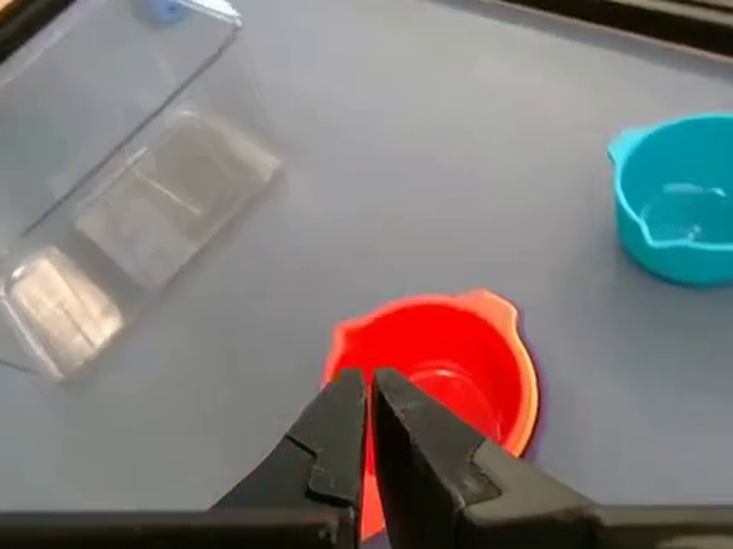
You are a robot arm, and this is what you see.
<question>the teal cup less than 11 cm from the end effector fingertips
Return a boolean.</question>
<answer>False</answer>
